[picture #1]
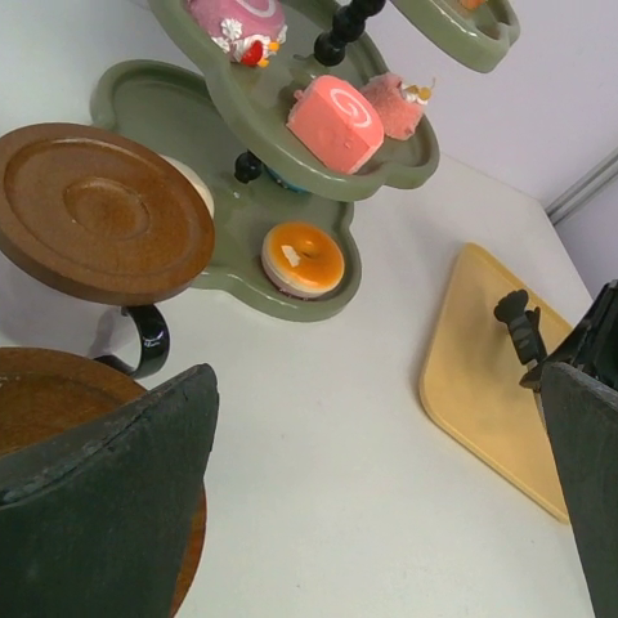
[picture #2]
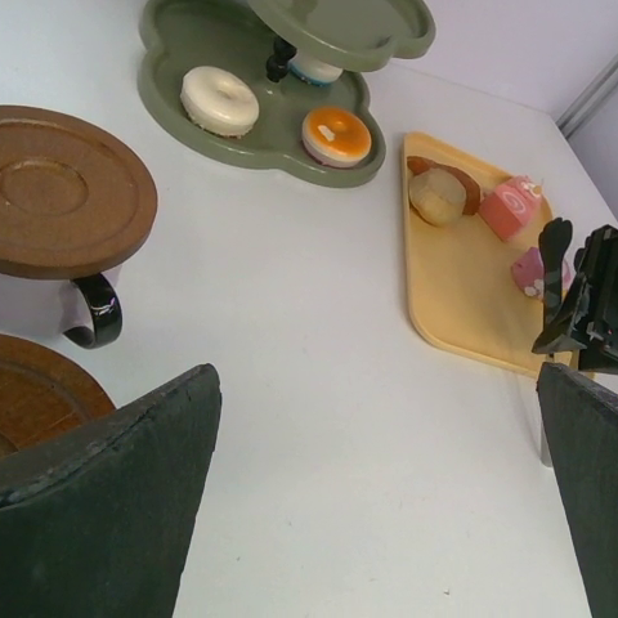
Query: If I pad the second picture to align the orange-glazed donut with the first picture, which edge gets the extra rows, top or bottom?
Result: top
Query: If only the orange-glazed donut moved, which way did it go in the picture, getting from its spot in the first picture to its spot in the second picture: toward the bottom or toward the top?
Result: toward the top
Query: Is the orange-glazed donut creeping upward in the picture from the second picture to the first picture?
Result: no
